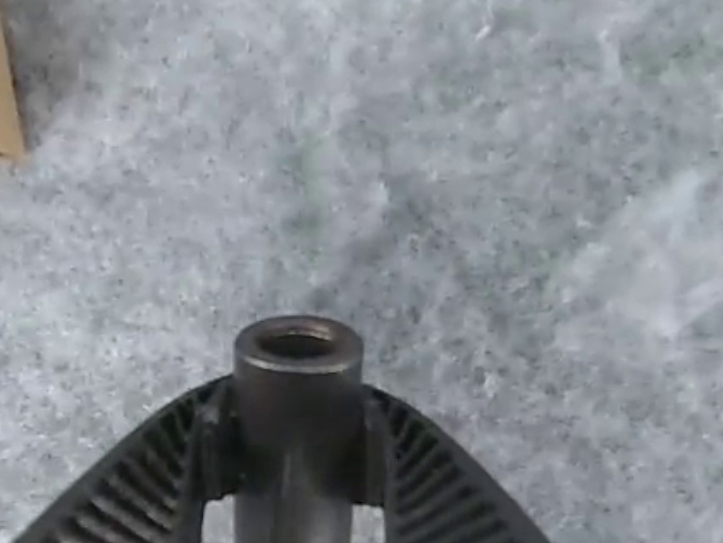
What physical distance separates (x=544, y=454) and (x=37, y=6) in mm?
132

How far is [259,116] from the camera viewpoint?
0.152 metres

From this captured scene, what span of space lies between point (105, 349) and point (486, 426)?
0.076 m

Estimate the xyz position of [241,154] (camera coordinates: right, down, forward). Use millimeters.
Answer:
(-23, -23, 152)

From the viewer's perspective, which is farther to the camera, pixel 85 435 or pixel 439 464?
pixel 85 435

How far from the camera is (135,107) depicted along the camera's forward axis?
0.151m

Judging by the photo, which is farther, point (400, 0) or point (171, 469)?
point (400, 0)

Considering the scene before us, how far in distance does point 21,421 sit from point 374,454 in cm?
7.6

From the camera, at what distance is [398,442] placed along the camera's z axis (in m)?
0.114

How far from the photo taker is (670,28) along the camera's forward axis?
0.510 feet

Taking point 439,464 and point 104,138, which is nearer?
point 439,464

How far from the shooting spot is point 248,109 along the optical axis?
0.152 m

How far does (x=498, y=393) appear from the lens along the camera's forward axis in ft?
0.504

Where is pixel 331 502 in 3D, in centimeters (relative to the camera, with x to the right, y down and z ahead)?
(-0.5, 3.4, 11.6)

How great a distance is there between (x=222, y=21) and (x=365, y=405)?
8.1 centimetres

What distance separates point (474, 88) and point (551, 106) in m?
0.016

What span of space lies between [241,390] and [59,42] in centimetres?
8.2

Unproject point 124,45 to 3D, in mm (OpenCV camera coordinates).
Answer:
(-46, -44, 151)

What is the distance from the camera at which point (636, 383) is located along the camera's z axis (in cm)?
15.5

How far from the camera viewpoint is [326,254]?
15.2cm

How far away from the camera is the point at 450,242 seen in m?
0.153
